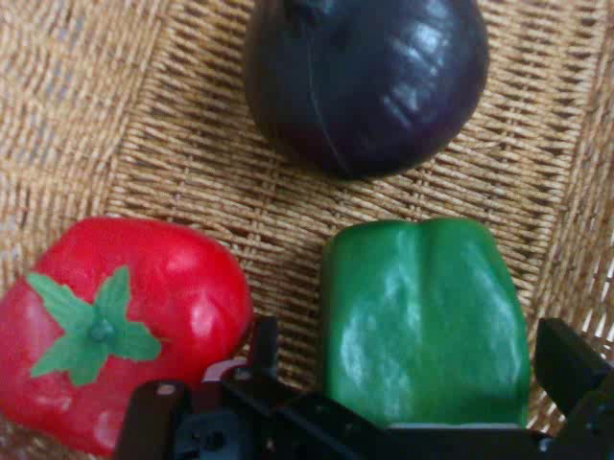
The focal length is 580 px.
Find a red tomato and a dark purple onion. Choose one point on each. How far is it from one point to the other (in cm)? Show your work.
Red tomato: at (125, 326), depth ≈ 16.6 cm
Dark purple onion: at (364, 78), depth ≈ 17.1 cm
Offset in the image plane ≈ 10.0 cm
Depth offset = 17.1 - 16.6 = 0.5 cm
Total distance = √(offset in the image plane² + depth offset²) = √(10.0² + 0.5²) = 10.0 cm
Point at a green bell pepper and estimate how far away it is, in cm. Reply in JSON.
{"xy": [427, 316], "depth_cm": 17.0}
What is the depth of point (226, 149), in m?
0.236
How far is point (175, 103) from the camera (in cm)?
23.6
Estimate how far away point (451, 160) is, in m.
0.234
